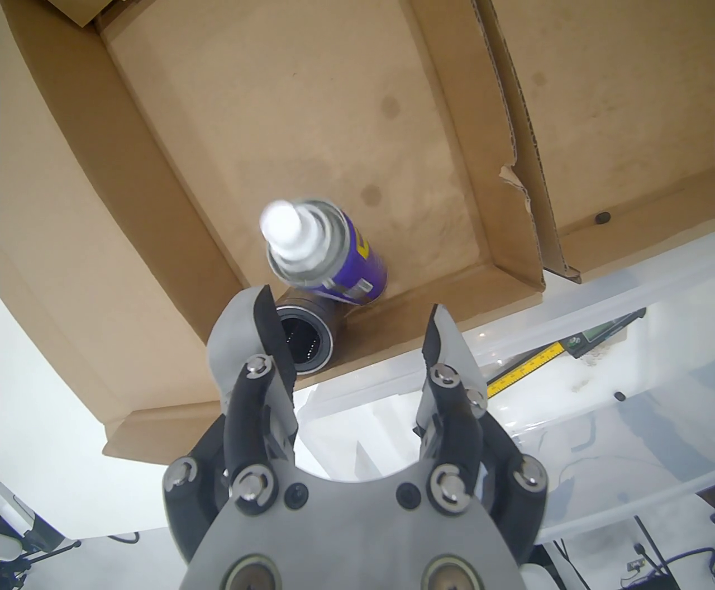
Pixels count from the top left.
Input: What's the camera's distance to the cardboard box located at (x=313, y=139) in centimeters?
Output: 19.0
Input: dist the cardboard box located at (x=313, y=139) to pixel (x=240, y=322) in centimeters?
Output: 15.3
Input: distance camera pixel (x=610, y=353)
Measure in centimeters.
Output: 23.2
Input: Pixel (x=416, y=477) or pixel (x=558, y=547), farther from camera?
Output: pixel (x=558, y=547)
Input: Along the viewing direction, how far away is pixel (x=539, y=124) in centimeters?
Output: 17.4
